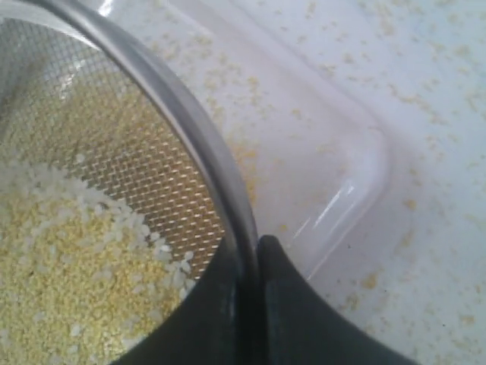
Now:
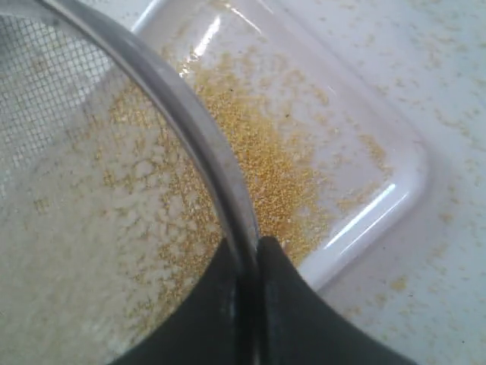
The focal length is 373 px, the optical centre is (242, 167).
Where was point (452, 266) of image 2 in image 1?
[421, 252]
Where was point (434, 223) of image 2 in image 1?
[400, 212]
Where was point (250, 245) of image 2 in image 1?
on the gripper
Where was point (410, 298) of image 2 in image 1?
[382, 292]
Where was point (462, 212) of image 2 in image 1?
[427, 195]
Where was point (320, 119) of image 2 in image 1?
[260, 112]
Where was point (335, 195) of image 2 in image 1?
[291, 199]
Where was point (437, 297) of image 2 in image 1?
[409, 286]
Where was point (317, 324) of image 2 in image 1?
on the gripper
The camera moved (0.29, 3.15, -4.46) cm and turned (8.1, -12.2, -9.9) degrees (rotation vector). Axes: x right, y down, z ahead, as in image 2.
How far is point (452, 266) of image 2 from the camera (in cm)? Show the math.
Same point in image 1: (421, 252)
Lens distortion: small
Corrected for the turn = (421, 252) rotated by (-8.1, 12.2, 9.9) degrees = (518, 370)
Parallax in y = 370 - 266 = 104 px
Pixels from centre = 370 - 167 = 203 px
Depth = (focal length · move down - pixels from centre · move ahead) / parallax = (373 · 3.15 - 203 · (-4.46)) / 104 = (1174.95 - (-905.38)) / 104 = 2080.33 / 104 = 20.0 cm
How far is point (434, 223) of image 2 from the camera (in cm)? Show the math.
Same point in image 1: (400, 212)
Lens distortion: small
Corrected for the turn = (400, 212) rotated by (-8.1, 12.2, 9.9) degrees = (495, 315)
Parallax in y = 315 - 223 = 92 px
Pixels from centre = 315 - 167 = 148 px
Depth = (focal length · move down - pixels from centre · move ahead) / parallax = (373 · 3.15 - 148 · (-4.46)) / 92 = (1174.95 - (-660.08)) / 92 = 1835.03 / 92 = 19.9 cm
